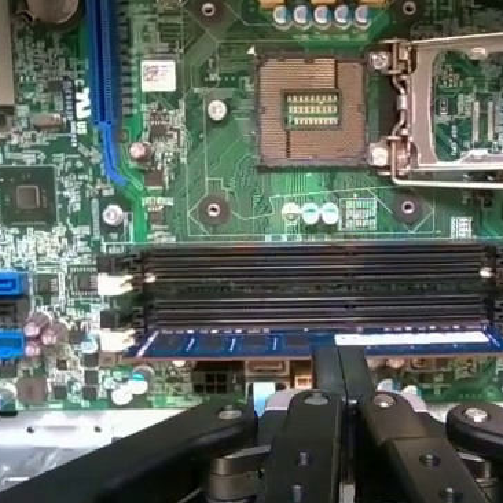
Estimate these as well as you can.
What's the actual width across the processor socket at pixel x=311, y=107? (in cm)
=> A grasp on the processor socket at pixel x=311, y=107 requires a jaw opening of about 4 centimeters.
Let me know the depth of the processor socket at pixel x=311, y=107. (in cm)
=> The processor socket at pixel x=311, y=107 has a depth from the camera of 20 centimeters.
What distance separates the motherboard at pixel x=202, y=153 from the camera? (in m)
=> The motherboard at pixel x=202, y=153 has a depth from the camera of 0.21 meters.
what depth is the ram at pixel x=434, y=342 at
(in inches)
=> The camera sees the ram at pixel x=434, y=342 at a depth of 7 inches.
